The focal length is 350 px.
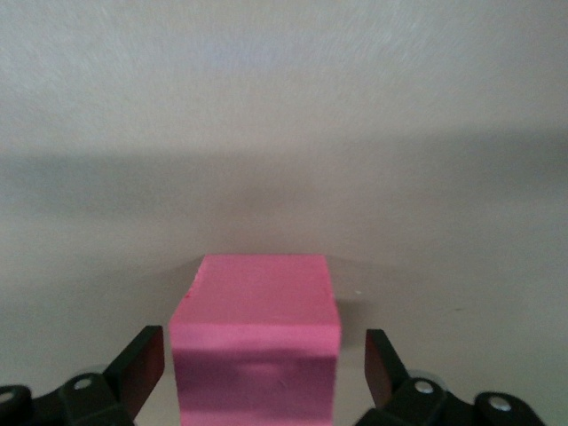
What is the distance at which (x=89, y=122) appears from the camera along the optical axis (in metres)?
0.152

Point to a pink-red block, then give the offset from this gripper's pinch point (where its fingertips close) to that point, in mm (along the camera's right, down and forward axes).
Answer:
[254, 342], offset (-1, -19, -45)

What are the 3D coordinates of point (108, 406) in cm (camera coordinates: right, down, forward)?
(-4.6, 5.0, 8.9)

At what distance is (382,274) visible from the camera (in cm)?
17.7

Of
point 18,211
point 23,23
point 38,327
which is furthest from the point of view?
point 38,327

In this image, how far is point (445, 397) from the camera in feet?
0.330

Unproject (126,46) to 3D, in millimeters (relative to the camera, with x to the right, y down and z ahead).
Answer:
(-67, -71, 143)

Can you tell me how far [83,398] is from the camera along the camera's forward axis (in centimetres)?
9.8

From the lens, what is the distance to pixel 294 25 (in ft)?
0.462

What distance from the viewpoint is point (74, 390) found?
0.333 ft

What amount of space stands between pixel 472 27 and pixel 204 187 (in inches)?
5.29

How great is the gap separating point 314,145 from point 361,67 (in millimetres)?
38

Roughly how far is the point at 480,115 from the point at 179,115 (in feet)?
0.440

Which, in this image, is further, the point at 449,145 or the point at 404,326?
the point at 404,326

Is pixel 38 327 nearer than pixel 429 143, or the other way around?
pixel 429 143

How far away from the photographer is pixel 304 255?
173 millimetres

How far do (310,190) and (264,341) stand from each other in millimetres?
74

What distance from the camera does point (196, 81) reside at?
0.147 meters
